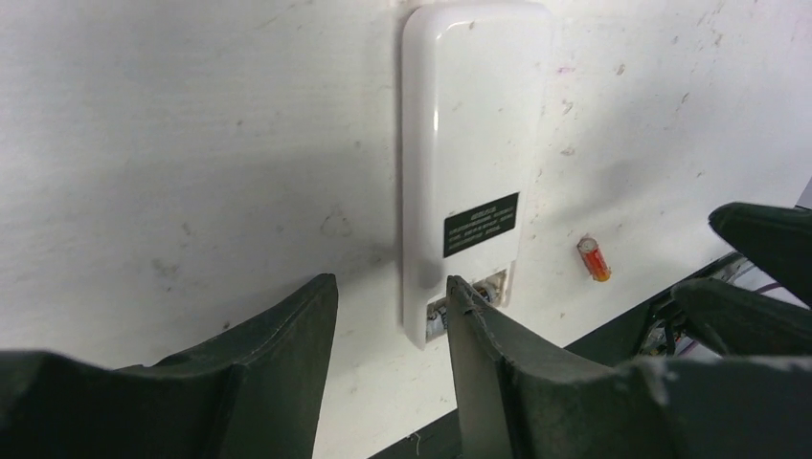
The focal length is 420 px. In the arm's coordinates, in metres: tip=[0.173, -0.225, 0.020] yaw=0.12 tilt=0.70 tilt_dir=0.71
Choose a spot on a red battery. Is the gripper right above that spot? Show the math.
Red battery: pixel (587, 246)
Spot straight below the gripper: (369, 263)
Offset right in the picture ≈ 0.144 m
Offset up in the picture ≈ -0.040 m (as if seen from straight overhead; perspective puts the point's pixel above the landing spot)
Picture right, in the arm's axes = (cos(yaw), sin(yaw)) = (cos(0.12), sin(0.12)) = (0.993, 0.120)
Picture up, in the arm's axes = (-sin(yaw), cos(yaw)) = (-0.120, 0.993)
Move = offset right × picture right + offset up × picture up = 0.144 × (0.993, 0.120) + (-0.040) × (-0.120, 0.993) = (0.148, -0.022) m
New position = tip + move = (0.173, -0.225) + (0.148, -0.022) = (0.321, -0.247) m
Length of the move = √(0.148² + (-0.022)²) = 0.150 m
Lined up (within 0.02 m)? 0.150 ≥ 0.02, so no
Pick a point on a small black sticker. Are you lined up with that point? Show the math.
Small black sticker: pixel (483, 222)
Spot straight below the gripper: (369, 263)
Offset right in the picture ≈ 0.039 m
Offset up in the picture ≈ 0.014 m
Picture right, in the arm's axes = (cos(yaw), sin(yaw)) = (cos(0.12), sin(0.12)) = (0.993, 0.120)
Picture up, in the arm's axes = (-sin(yaw), cos(yaw)) = (-0.120, 0.993)
Move = offset right × picture right + offset up × picture up = 0.039 × (0.993, 0.120) + 0.014 × (-0.120, 0.993) = (0.037, 0.019) m
New position = tip + move = (0.173, -0.225) + (0.037, 0.019) = (0.210, -0.206) m
Length of the move = √(0.037² + 0.019²) = 0.042 m
Lined up (within 0.02 m)? 0.042 ≥ 0.02, so no
